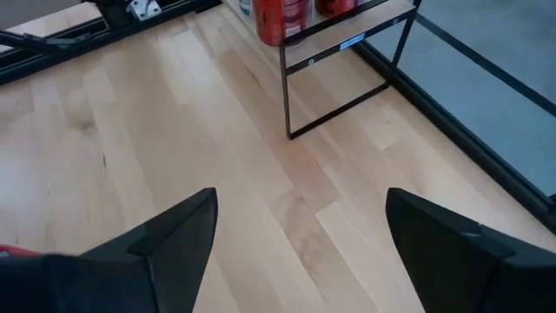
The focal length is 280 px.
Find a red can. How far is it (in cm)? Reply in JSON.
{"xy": [281, 14], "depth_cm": 29.4}
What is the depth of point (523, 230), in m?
0.36
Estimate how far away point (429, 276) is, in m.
0.08
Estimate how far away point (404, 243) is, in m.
0.10
